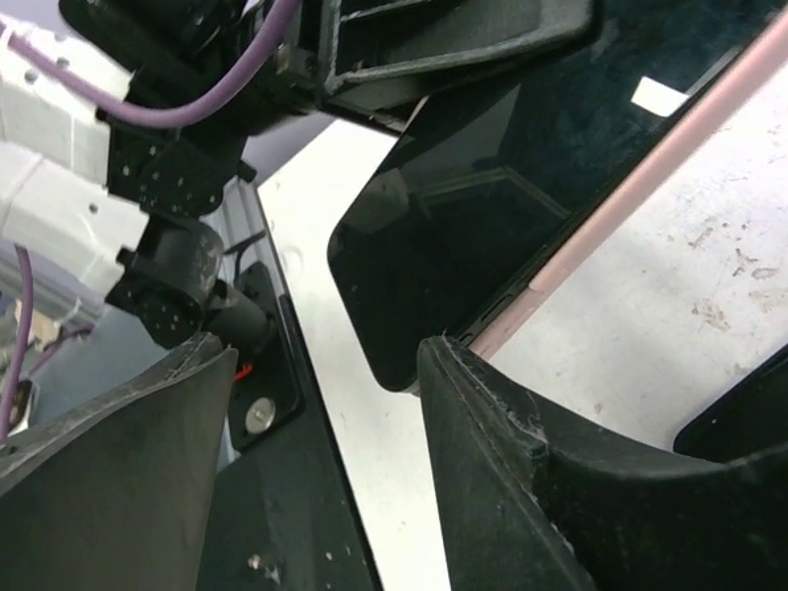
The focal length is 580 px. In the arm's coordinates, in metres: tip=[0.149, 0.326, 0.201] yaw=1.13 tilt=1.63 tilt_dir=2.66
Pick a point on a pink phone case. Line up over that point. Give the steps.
Pink phone case: at (780, 41)
Where the gripper would land: (586, 551)
Error right in the image ≈ 0.115 m
Error up in the image ≈ 0.016 m
Image right, in the arm's axes = (cos(yaw), sin(yaw)) = (cos(1.13), sin(1.13)) = (0.427, 0.904)
Image up, in the arm's axes = (-sin(yaw), cos(yaw)) = (-0.904, 0.427)
Move = error right * image right + error up * image up = 0.115 * (0.427, 0.904) + 0.016 * (-0.904, 0.427) = (0.035, 0.111) m
New position = tip + move = (0.149, 0.326) + (0.035, 0.111) = (0.184, 0.437) m
Distance to move = sqrt(0.035^2 + 0.111^2) = 0.116 m
Lined up before the move (within 0.02 m)? 0.116 >= 0.02, so no
